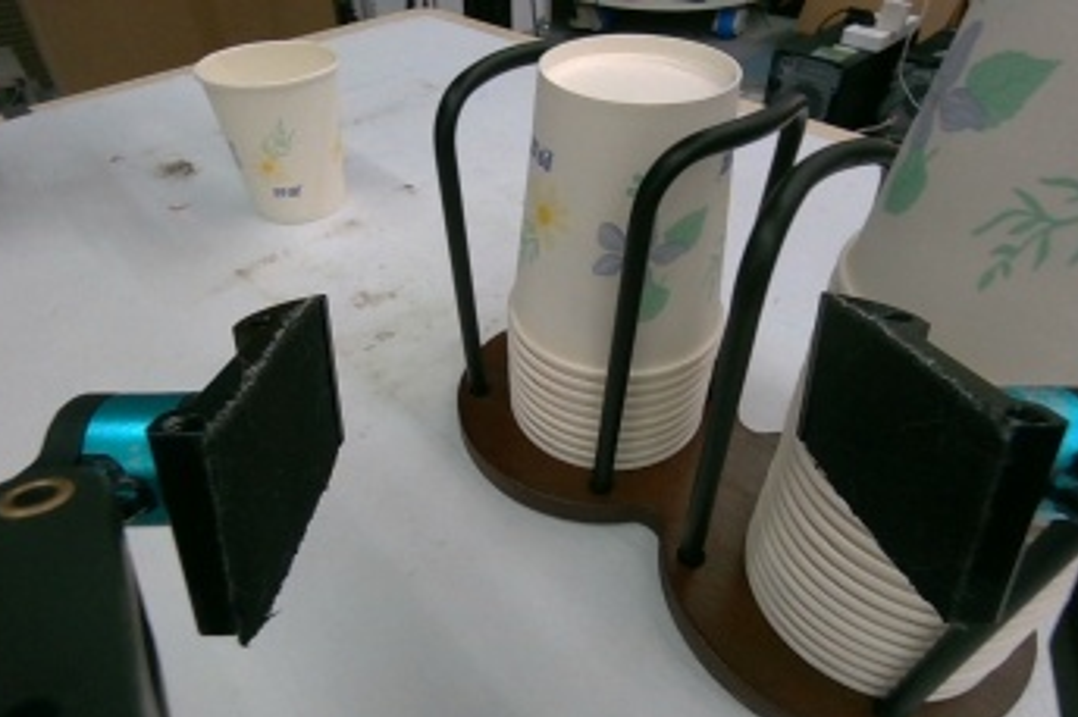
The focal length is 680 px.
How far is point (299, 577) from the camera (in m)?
0.219
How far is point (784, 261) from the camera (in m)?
0.349
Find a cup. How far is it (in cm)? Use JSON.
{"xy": [274, 95], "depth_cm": 33.4}
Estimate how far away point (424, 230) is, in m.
0.379
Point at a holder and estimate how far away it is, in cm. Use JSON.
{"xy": [800, 690], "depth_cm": 17.9}
